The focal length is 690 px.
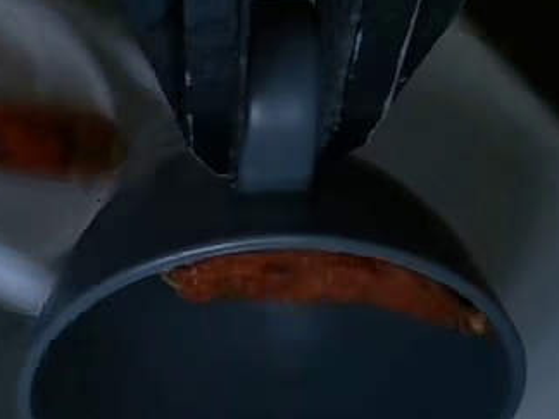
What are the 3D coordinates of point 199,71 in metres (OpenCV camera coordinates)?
(-0.010, -0.017, 0.084)

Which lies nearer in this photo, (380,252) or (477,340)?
(380,252)

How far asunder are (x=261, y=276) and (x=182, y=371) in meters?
0.053

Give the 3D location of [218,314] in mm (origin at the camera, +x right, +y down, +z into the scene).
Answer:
(-19, 32, 204)

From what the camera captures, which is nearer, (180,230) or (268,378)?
(180,230)

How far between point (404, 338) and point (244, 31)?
0.122 meters

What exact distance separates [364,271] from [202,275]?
0.037 meters

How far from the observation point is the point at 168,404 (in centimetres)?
19.0

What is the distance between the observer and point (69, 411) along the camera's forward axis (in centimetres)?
16.0

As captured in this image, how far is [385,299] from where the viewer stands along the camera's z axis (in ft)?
0.515

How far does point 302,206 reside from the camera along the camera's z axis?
0.359 ft

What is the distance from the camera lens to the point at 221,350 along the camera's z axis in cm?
20.2

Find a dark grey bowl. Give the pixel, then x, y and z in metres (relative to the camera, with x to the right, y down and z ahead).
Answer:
(271, 376), at (-0.003, 0.049, 0.200)

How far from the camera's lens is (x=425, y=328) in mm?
176

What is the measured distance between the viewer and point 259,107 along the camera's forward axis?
9.6 centimetres

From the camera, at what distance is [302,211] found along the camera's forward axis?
0.108 meters
